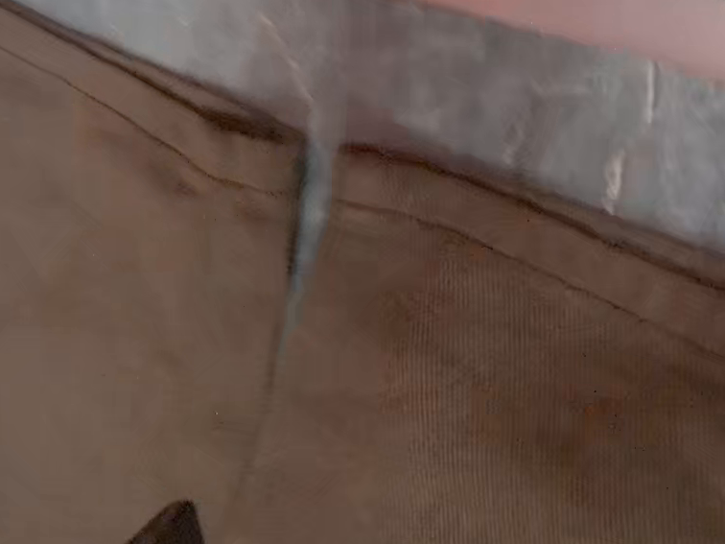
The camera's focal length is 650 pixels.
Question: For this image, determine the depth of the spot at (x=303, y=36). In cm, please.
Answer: 18.8

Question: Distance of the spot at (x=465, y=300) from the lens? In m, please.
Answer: 0.170

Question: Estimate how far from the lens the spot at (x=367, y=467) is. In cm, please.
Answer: 19.3

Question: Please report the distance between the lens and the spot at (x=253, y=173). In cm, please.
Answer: 20.3

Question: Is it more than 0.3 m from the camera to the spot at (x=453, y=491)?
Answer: no

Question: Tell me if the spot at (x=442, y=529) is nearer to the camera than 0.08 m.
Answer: no

